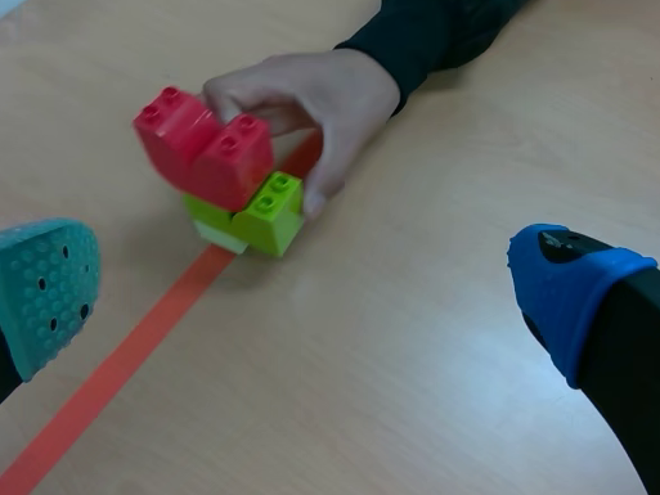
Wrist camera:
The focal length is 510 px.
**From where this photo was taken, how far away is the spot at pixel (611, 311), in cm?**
8.2 cm, roughly.

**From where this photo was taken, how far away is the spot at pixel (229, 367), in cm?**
30.7 cm, roughly.

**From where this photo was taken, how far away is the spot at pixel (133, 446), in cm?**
28.9 cm, roughly.

